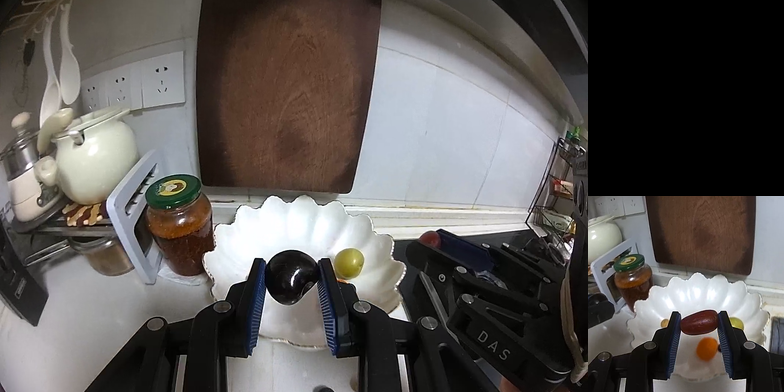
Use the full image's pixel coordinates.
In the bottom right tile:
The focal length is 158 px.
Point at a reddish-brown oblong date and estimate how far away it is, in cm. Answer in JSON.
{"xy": [699, 322], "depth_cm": 11.6}
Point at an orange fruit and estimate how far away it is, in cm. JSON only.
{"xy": [707, 349], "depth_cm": 25.2}
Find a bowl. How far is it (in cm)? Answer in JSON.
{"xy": [750, 301], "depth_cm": 34.2}
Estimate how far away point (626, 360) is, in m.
0.06
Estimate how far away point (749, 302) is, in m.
0.34
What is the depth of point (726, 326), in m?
0.10
